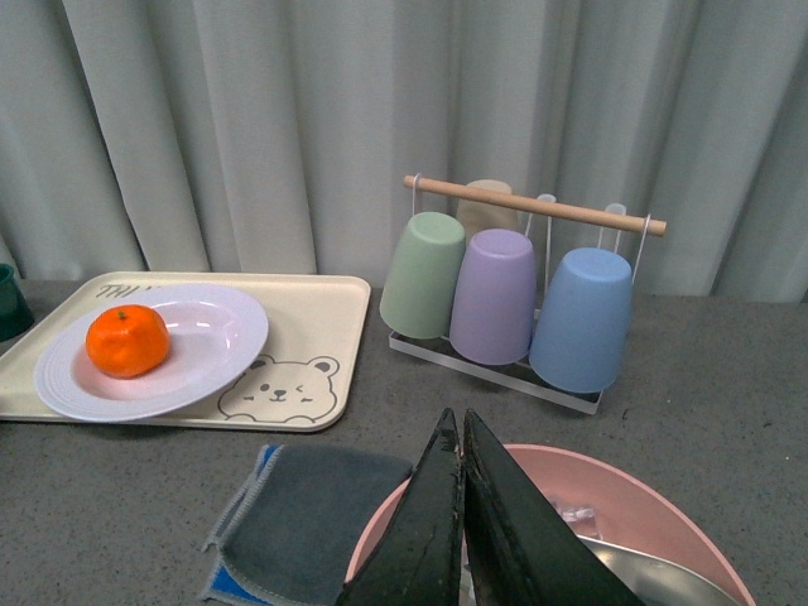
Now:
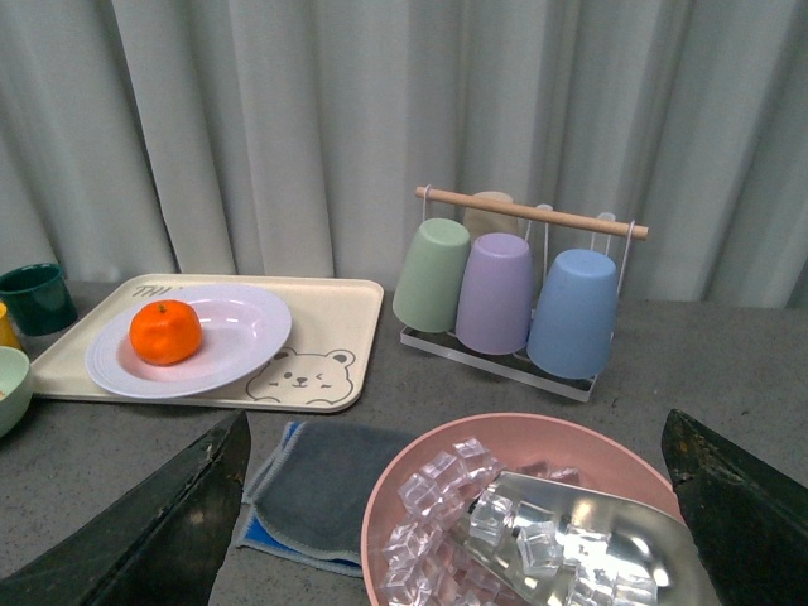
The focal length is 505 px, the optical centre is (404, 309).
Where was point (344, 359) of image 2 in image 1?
[326, 367]
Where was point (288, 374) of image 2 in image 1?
[265, 386]
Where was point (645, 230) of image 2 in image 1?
[663, 226]
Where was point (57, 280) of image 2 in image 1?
[7, 282]
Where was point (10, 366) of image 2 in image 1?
out of view
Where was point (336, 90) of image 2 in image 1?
[314, 67]
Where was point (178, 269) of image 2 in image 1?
[146, 266]
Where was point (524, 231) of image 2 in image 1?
[524, 224]
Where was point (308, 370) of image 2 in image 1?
[287, 381]
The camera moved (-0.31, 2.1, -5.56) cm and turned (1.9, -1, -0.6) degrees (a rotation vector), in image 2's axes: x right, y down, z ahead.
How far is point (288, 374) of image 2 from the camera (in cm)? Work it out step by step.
Match in image 1: (265, 386)
Lens distortion: small
Without the rotation = (265, 386) rotated by (-1.9, 1, 0.6) degrees = (273, 401)
Shift in y = 401 - 374 = 27 px
Pixels from centre = 401 - 309 = 92 px
Depth = (focal length · move down - pixels from centre · move ahead) / shift = (505 · 2.1 - 92 · (-5.56)) / 27 = (1060.5 - (-511.52)) / 27 = 1572.02 / 27 = 58.2 cm
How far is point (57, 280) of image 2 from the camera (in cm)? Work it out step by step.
Match in image 1: (7, 282)
Lens distortion: small
Without the rotation = (7, 282) rotated by (-1.9, 1, 0.6) degrees = (22, 295)
Shift in x = 22 - 57 = -35 px
Pixels from centre = 22 - 404 = -382 px
Depth = (focal length · move right - pixels from centre · move ahead) / shift = (505 · (-0.31) - (-382) · (-5.56)) / (-35) = (-156.55 - 2123.92) / (-35) = -2280.47 / (-35) = 65.2 cm
